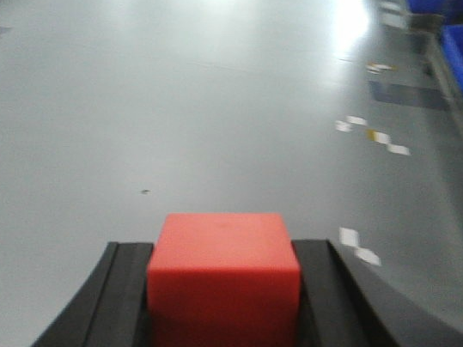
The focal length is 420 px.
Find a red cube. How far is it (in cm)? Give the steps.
Location: (225, 270)
Edges: (148, 294), (299, 294)
Apparent size = 299 − 148 = 151 px
Physical size ≈ 3.6 cm
Distance = focal length × physical size / apparent size = 420 × 3.6 / 151 = 10.0 cm
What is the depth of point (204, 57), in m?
2.231
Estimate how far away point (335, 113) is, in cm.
191.9
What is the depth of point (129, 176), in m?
1.542
